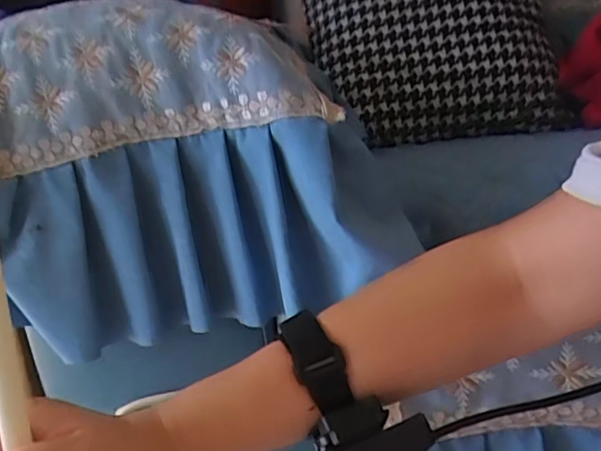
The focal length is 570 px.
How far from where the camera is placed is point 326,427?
306 mm

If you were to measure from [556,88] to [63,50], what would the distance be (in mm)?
629

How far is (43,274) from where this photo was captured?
0.435 meters

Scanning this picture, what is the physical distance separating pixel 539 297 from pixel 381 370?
9.4 cm

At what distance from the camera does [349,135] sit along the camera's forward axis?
395 millimetres

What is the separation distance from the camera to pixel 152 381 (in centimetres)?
49.6

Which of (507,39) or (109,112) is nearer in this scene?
(109,112)

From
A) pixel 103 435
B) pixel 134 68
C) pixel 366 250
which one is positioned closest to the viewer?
pixel 103 435

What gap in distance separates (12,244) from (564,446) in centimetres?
46.3

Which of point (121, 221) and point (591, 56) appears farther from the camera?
point (591, 56)

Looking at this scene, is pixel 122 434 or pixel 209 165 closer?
pixel 122 434

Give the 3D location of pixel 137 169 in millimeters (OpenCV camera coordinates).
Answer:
(-132, -45, 451)

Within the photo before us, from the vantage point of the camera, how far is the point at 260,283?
1.495ft

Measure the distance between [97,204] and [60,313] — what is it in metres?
0.091

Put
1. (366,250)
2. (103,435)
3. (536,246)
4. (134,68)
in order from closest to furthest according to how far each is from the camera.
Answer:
1. (103,435)
2. (536,246)
3. (366,250)
4. (134,68)

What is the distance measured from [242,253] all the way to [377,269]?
113 millimetres

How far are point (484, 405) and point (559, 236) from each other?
204 mm

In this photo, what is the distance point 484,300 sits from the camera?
321 mm

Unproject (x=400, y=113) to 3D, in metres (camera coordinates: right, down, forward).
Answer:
(0.133, -0.152, 0.767)

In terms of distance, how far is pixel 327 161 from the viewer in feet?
1.254

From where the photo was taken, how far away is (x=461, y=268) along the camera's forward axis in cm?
33.2

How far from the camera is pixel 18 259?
43.3 cm

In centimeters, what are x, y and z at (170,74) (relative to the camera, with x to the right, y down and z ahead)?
(-10.0, -11.6, 42.8)
